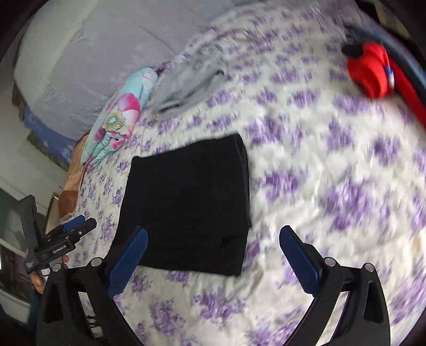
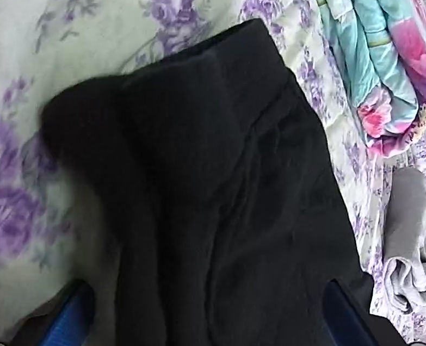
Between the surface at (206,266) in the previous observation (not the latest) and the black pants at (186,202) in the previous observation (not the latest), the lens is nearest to the surface at (206,266) in the previous observation (not the latest).
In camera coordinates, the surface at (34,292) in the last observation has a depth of 81 mm.
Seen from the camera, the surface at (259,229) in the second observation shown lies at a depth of 141 mm.
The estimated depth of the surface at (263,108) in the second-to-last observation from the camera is 259 mm.
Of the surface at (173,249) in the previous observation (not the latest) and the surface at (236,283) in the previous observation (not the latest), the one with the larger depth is the surface at (173,249) in the previous observation (not the latest).
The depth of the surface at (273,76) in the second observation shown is 161 mm.
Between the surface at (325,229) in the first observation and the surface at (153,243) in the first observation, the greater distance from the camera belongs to the surface at (153,243) in the first observation.
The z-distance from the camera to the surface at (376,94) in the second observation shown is 337 mm.
